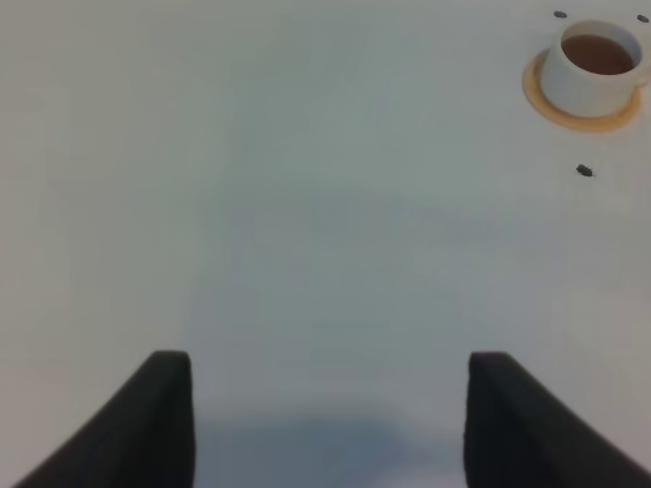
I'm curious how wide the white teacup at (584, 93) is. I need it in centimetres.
5.2 centimetres
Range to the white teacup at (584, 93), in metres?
0.432 metres
